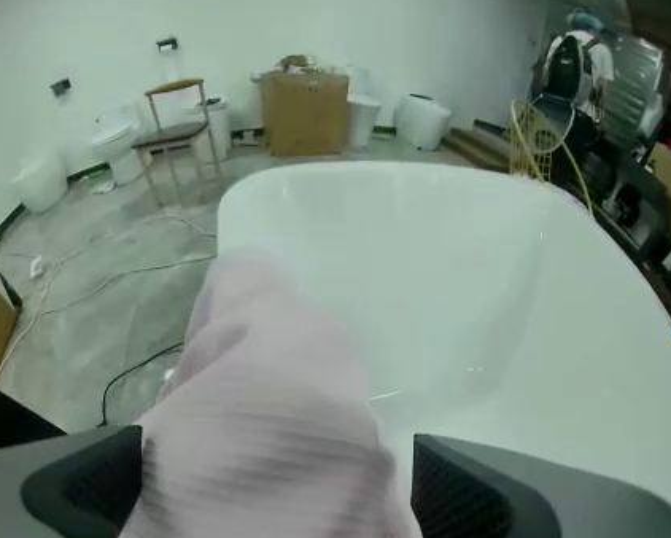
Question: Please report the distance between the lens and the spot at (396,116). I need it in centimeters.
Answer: 265.3 centimeters

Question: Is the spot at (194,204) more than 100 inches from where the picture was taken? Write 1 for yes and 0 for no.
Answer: 0

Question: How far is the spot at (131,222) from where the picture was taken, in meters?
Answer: 1.226 meters

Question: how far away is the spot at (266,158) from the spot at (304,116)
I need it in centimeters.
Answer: 45.1 centimeters

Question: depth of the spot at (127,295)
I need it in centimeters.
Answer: 84.7 centimeters

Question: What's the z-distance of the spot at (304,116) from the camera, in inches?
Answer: 69.5 inches

